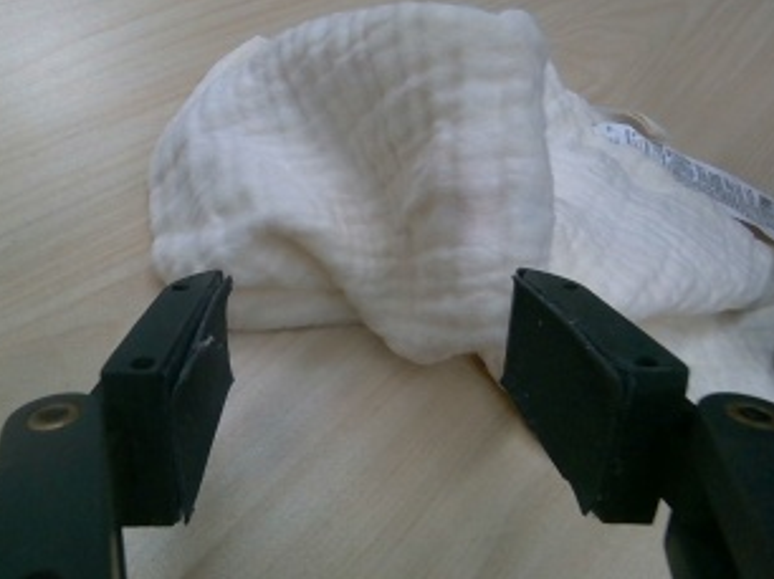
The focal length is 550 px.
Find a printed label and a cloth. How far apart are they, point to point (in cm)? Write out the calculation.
Printed label: pixel (747, 203), depth ≈ 23.0 cm
Cloth: pixel (388, 168), depth ≈ 14.3 cm
Gap across the image ≈ 16.3 cm
Depth gap = 23.0 − 14.3 = 8.7 cm
Total distance = √(gap across the image² + depth gap²) = √(16.3² + 8.7²) = 18.5 cm
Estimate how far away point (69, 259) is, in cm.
15.9
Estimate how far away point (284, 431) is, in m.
0.143
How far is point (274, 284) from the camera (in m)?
0.152
